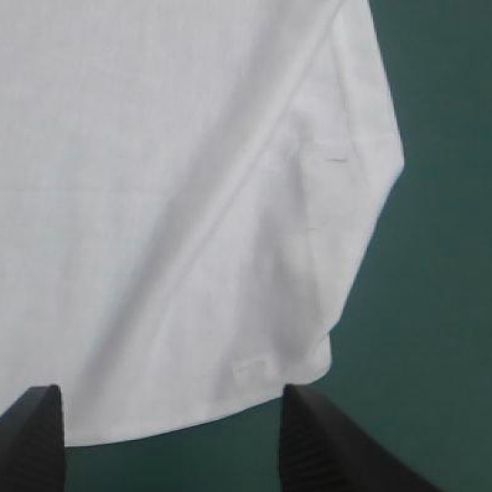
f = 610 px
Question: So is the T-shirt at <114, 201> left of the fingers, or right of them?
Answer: left

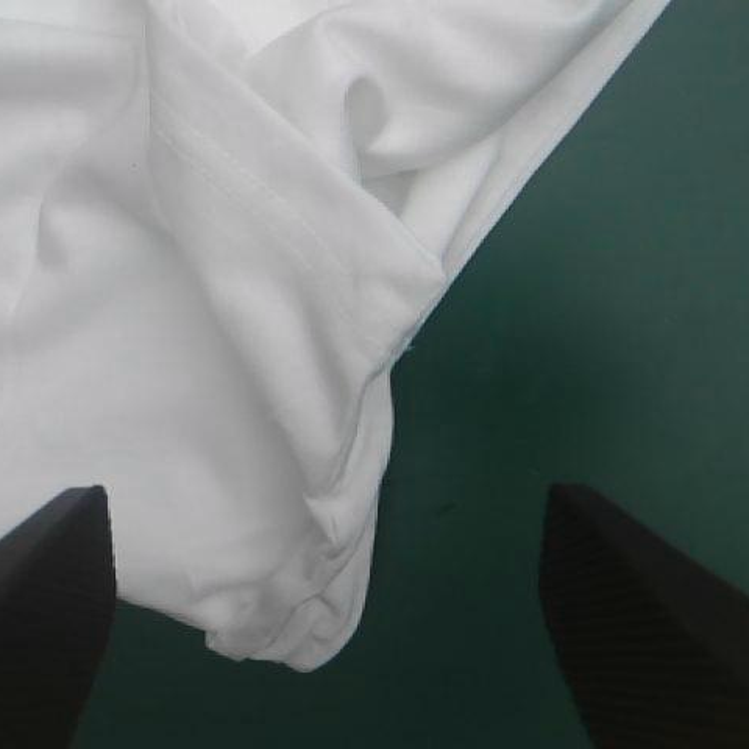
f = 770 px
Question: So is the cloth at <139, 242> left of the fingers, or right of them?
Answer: left

